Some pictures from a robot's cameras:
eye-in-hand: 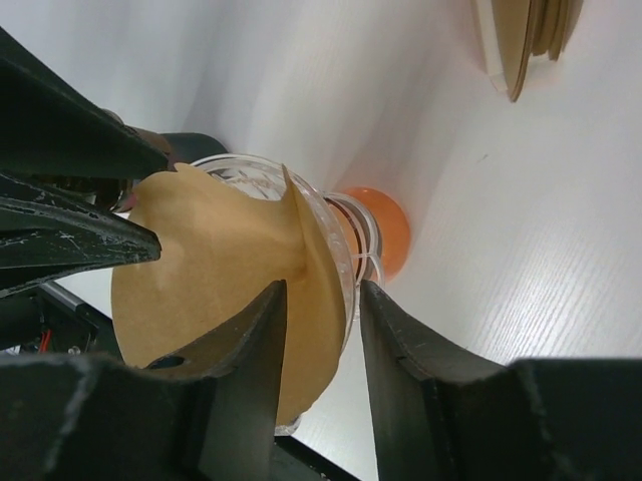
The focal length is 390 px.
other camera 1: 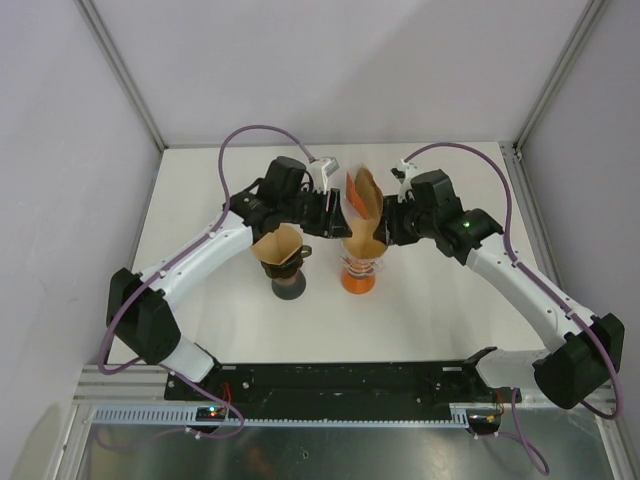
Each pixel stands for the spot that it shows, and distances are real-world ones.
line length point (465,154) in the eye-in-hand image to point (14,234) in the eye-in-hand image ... 29.3 cm
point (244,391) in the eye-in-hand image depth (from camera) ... 7.6 cm
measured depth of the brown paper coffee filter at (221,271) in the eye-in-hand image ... 15.2 cm
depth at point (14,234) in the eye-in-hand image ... 12.3 cm
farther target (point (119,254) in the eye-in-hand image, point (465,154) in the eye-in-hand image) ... point (465,154) in the eye-in-hand image
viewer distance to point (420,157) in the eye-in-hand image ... 32.6 cm
